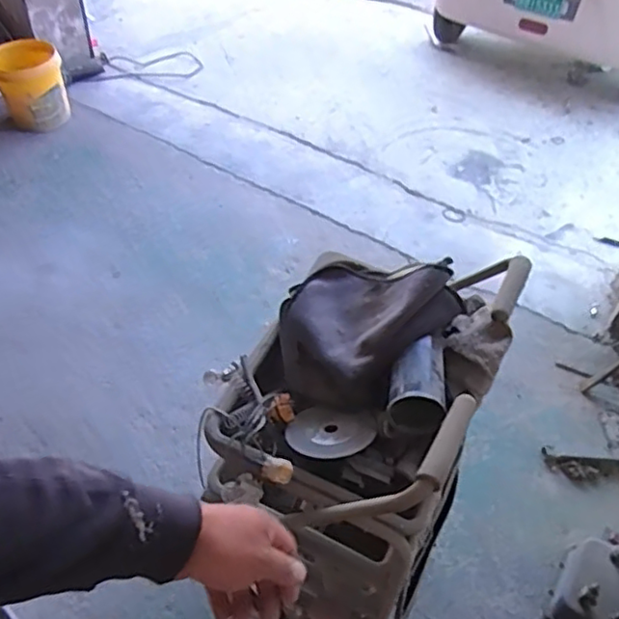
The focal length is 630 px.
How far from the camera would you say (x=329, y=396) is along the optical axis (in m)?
0.751

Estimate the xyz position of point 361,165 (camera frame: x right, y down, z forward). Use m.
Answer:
(0.202, -0.564, 2.492)

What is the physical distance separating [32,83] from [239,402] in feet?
7.249

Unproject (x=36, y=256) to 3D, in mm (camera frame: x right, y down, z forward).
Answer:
(-884, -170, 2034)

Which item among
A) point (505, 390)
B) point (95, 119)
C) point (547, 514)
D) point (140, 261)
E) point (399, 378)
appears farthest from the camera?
point (95, 119)

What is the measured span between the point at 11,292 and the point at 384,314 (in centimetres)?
155.4

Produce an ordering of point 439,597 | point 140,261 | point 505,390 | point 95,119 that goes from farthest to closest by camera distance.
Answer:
point 95,119
point 140,261
point 505,390
point 439,597

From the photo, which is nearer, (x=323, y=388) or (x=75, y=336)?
(x=323, y=388)

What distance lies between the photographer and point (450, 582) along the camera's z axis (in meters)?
1.363

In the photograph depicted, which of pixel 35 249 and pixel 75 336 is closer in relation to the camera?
pixel 75 336

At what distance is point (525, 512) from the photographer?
1.478m

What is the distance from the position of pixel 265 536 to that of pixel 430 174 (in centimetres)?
216.5

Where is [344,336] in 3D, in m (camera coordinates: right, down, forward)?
(0.043, 0.033, 0.777)

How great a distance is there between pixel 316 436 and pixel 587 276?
5.377 feet

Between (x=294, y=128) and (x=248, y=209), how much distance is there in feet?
2.153

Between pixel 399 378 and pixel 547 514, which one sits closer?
pixel 399 378

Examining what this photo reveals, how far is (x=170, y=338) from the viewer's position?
6.065ft

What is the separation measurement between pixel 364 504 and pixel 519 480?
1.052m

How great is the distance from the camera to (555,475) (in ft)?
5.127

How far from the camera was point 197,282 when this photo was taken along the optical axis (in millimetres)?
1998

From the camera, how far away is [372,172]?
2.450 metres

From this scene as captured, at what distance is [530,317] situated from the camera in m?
1.967

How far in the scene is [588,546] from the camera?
4.195 ft
